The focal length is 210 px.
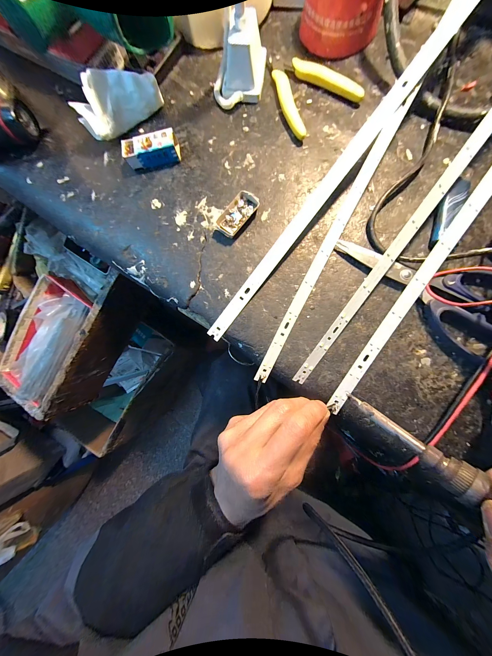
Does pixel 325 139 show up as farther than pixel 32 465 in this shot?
No

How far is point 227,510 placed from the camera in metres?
0.20

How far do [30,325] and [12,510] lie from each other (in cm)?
71.1

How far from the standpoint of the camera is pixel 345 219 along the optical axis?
20.9cm

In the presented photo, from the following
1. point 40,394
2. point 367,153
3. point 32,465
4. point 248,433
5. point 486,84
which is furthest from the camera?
point 32,465

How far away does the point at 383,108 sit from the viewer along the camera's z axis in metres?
0.20

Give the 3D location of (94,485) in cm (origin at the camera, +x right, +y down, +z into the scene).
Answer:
(-77.1, 79.9, 107.6)

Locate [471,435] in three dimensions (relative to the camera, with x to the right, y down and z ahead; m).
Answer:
(0.207, 0.099, 0.195)

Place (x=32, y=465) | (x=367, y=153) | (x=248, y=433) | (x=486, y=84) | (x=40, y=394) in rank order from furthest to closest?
(x=32, y=465) → (x=40, y=394) → (x=486, y=84) → (x=367, y=153) → (x=248, y=433)

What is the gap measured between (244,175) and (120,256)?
171 millimetres

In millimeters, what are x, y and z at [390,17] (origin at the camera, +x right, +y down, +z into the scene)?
(142, -304, 208)

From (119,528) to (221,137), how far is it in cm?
46.1

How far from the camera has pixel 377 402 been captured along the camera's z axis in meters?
0.21

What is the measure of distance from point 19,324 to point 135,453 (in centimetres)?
98.3

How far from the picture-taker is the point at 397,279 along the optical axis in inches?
8.15

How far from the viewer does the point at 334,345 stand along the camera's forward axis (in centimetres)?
21.5

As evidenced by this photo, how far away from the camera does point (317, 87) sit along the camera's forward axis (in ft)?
0.81

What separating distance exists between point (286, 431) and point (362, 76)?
0.39 metres

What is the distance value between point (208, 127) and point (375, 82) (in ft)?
0.64

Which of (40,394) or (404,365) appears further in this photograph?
(40,394)

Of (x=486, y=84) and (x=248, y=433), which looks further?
(x=486, y=84)

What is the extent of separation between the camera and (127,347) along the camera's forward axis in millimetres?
778

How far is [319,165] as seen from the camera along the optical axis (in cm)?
23.4
